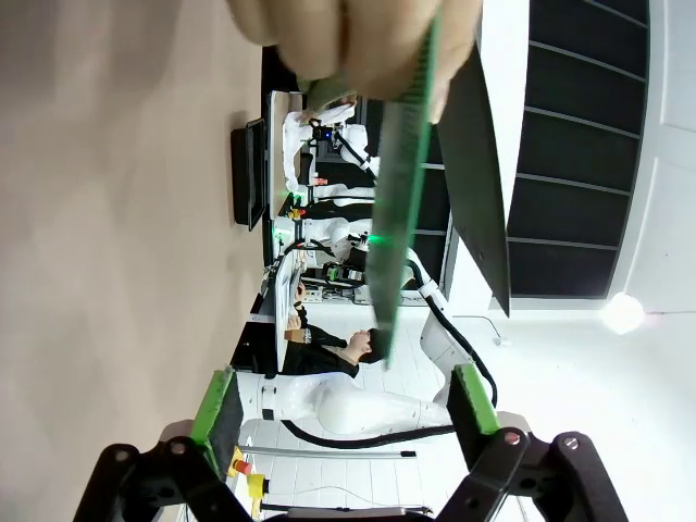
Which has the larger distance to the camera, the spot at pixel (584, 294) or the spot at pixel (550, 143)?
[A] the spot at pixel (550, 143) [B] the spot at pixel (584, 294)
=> B
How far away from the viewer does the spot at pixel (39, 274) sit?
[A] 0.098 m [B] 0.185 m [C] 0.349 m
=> B
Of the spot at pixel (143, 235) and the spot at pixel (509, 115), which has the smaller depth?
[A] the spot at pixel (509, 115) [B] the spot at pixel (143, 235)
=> B
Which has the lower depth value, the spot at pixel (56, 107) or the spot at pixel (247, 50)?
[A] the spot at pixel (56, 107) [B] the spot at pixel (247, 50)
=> A
